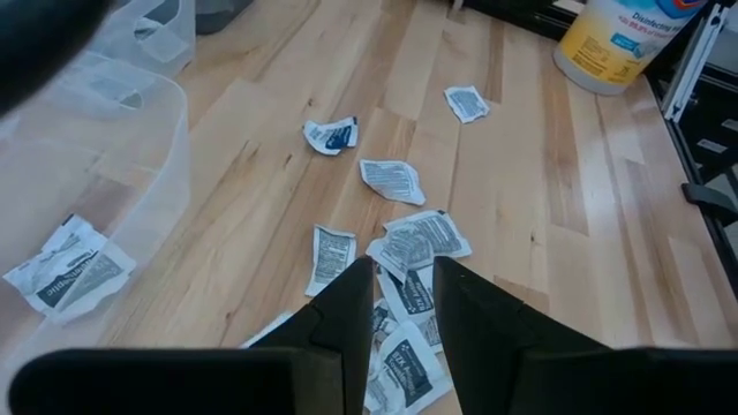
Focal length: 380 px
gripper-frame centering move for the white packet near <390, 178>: Right by 0.5cm, then down by 2.5cm.
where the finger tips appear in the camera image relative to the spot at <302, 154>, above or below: Below.
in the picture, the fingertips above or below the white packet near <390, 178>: Below.
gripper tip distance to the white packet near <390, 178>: 20.6cm.
